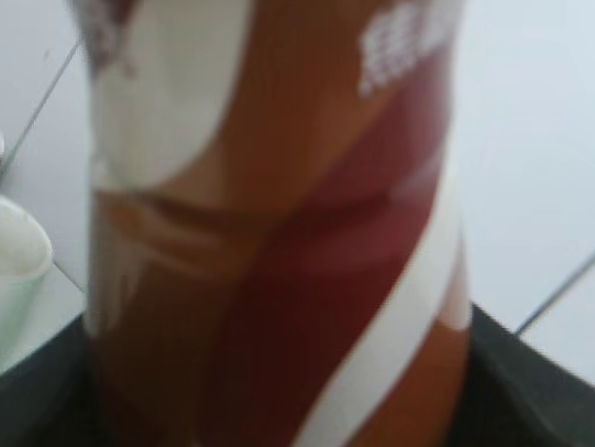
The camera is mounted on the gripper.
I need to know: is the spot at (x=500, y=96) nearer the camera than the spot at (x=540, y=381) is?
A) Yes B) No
B

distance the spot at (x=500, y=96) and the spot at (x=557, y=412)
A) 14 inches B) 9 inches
A

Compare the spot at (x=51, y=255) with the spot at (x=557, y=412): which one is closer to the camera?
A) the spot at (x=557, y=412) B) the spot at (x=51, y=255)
A

